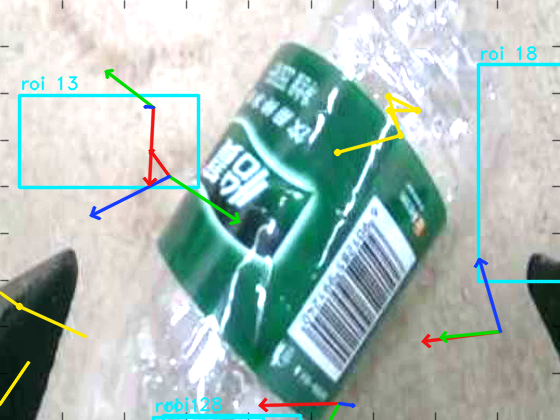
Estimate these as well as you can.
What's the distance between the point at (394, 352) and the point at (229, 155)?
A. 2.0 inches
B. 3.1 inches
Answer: B.
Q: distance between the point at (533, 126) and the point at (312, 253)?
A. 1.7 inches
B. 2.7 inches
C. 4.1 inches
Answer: C.
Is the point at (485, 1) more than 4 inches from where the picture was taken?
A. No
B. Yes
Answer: B.
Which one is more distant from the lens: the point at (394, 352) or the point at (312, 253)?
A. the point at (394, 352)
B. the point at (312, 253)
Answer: A.
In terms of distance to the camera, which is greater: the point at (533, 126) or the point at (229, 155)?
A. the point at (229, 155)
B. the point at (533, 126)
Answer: B.
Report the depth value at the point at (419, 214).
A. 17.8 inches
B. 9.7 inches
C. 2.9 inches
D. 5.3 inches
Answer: D.
